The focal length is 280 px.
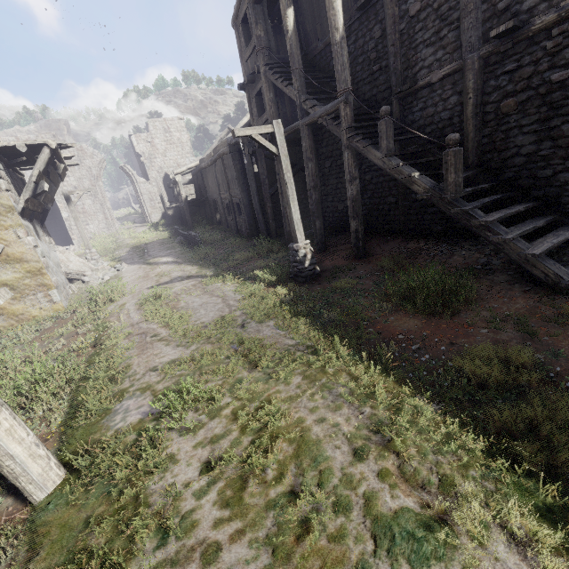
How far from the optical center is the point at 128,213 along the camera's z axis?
46.3 meters

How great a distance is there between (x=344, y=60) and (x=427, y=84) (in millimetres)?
2565

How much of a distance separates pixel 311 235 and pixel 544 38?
383 inches

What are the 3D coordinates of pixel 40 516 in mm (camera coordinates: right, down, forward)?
(-3103, 2945, 3617)

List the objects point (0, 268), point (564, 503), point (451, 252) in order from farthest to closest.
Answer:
point (0, 268) > point (451, 252) > point (564, 503)

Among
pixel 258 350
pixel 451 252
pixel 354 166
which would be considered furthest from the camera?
pixel 354 166

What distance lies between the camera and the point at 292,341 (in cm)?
582

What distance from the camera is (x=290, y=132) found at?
11.6 meters

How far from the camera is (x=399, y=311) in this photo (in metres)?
6.31

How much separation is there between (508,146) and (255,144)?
1024 cm

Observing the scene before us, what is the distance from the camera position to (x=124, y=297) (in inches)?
443

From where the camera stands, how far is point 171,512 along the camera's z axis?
3.03 metres

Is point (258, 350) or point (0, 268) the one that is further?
point (0, 268)

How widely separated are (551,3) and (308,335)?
8598 millimetres

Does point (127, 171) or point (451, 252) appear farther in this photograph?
point (127, 171)

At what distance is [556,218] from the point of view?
6.63 meters

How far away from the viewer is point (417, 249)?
939 centimetres

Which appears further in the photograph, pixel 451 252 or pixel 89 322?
pixel 89 322

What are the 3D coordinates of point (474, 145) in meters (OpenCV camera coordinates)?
(5.22, -3.83, 7.82)

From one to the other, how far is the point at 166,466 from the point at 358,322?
431 centimetres

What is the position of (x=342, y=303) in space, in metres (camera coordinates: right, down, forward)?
(1.47, 0.48, 7.19)

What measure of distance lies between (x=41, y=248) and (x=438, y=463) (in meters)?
14.6

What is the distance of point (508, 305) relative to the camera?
18.3 feet
